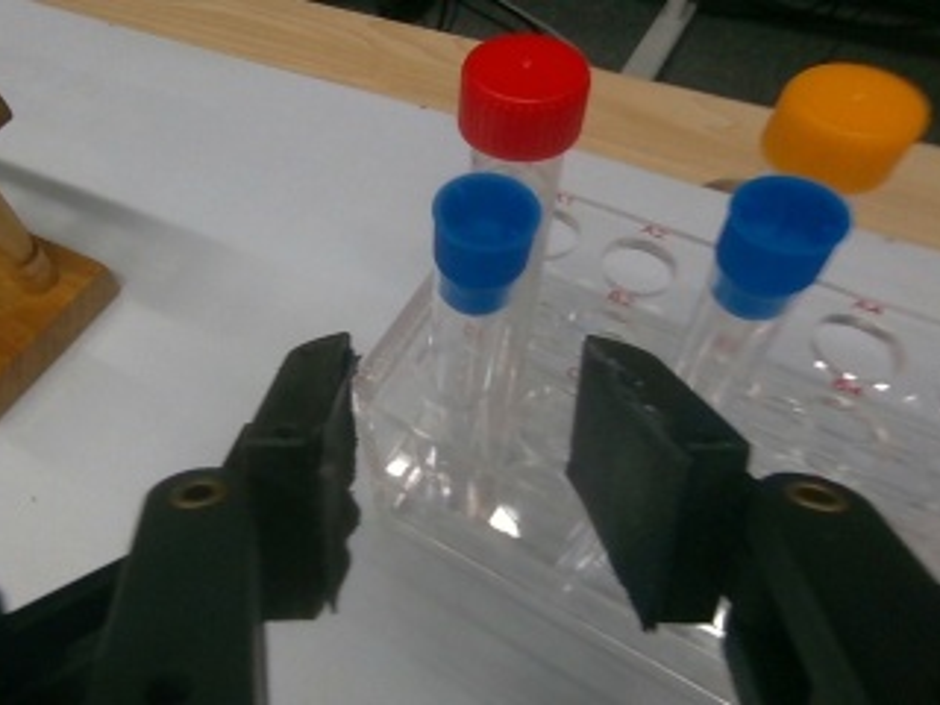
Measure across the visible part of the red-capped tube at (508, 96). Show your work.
Physical span ≈ 2.0 cm
Opposite edges: (459, 96), (588, 96)
Span in the image = 588 - 459 = 129 px
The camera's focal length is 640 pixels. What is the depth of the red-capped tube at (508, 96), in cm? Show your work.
Depth = focal length * physical span / span in the image = 640 * 2.0 / 129 = 9.9 cm
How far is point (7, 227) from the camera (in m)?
0.206
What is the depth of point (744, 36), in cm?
141.6
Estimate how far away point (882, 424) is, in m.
0.125
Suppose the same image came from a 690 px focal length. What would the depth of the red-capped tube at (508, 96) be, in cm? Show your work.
Depth = focal length * physical span / span in the image = 690 * 2.0 / 129 = 10.7 cm
